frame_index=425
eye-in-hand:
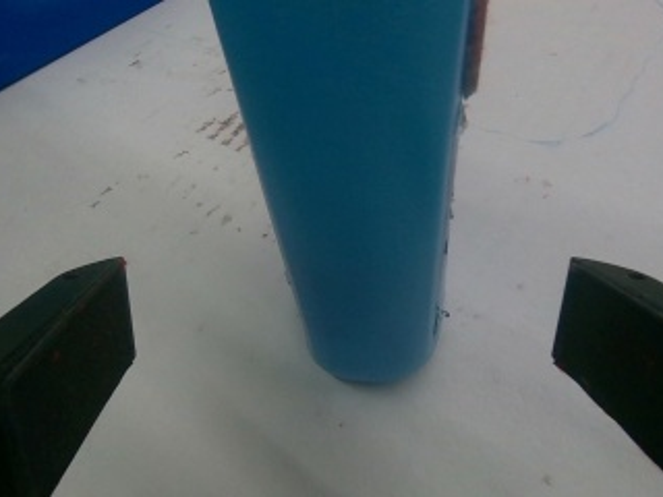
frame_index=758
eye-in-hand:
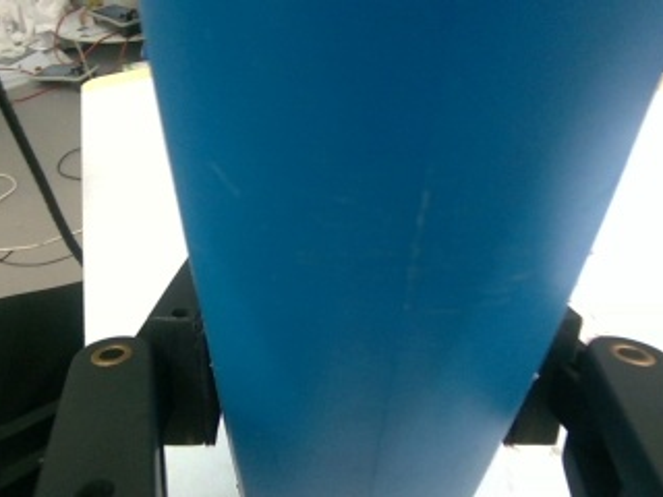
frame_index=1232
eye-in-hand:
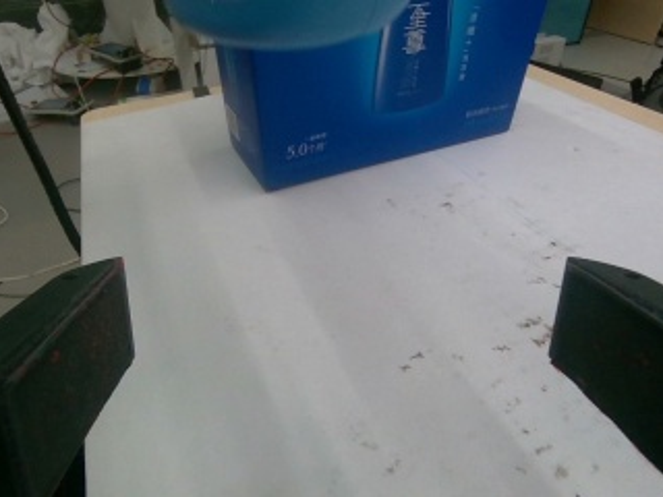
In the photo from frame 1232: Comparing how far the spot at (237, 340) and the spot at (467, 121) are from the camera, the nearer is the spot at (237, 340).
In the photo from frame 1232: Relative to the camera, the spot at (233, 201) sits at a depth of 43 cm.
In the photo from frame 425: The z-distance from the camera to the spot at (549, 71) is 28 cm.
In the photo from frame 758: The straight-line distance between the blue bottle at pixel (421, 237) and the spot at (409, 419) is 3 cm.
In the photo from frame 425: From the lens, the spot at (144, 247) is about 23 cm away.
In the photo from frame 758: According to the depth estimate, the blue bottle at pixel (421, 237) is 5 cm from the camera.
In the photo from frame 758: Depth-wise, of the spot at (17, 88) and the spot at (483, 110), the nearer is the spot at (483, 110).
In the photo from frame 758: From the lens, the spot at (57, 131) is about 214 cm away.
